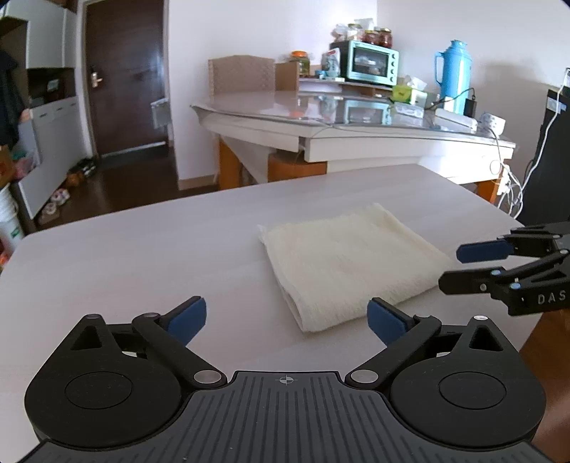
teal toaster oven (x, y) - <372, 64>
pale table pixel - <142, 256>
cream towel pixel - <345, 263>
